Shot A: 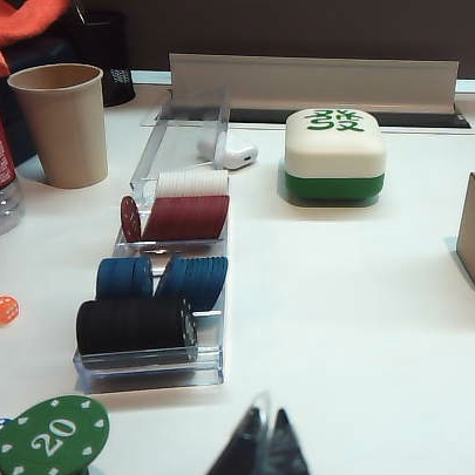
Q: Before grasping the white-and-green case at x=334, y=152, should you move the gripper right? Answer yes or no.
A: yes
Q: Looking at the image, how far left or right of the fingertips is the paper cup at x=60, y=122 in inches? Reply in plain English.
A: Compared with the fingertips, the paper cup at x=60, y=122 sits off to the side by 8.1 inches left.
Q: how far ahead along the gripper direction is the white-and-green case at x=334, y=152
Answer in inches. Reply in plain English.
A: The axial distance from the jaws to the white-and-green case at x=334, y=152 is 13.5 inches.
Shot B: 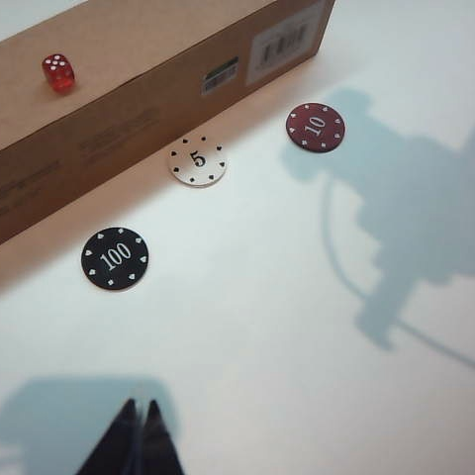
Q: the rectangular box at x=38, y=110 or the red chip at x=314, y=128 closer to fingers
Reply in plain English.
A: If you compare the rectangular box at x=38, y=110 and the red chip at x=314, y=128, the one nearest the gripper jaws is the rectangular box.
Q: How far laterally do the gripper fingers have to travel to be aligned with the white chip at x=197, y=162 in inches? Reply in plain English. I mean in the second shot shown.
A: Centering the tool tip on the white chip at x=197, y=162 calls for a sideways translation of 0.6 inches right.
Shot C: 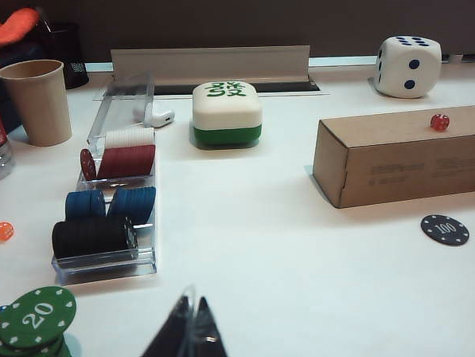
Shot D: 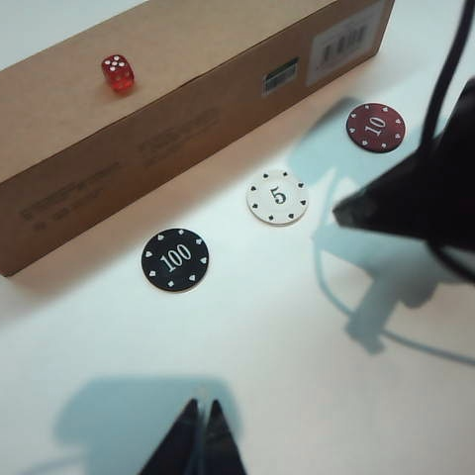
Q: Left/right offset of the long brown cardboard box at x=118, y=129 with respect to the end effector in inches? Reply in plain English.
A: Lining my fingers up with the long brown cardboard box at x=118, y=129 takes a sideways move of 2.2 inches left.
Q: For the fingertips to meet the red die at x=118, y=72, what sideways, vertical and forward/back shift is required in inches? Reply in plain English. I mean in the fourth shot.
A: Reaching the red die at x=118, y=72 means the fingers travel 2.1 inches left, 1.7 inches up and 6.4 inches forward.
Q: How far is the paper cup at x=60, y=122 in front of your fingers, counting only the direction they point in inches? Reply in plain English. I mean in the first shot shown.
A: The approach-axis offset between the TCP and the paper cup at x=60, y=122 is 14.0 inches.
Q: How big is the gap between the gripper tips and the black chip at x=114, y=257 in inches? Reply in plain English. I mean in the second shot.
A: The gap between the jaw tips and the black chip at x=114, y=257 is about 6.6 inches.
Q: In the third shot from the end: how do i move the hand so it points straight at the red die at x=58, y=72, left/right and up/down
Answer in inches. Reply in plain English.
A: Aiming the tool tip at the red die at x=58, y=72 without moving forward requires 2.1 inches left and 1.7 inches up.
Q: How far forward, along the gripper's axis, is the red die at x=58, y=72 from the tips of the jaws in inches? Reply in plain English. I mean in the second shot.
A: The fingertips would draw level with the red die at x=58, y=72 after a forward move of 6.4 inches.
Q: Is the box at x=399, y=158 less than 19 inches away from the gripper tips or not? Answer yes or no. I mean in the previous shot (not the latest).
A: yes
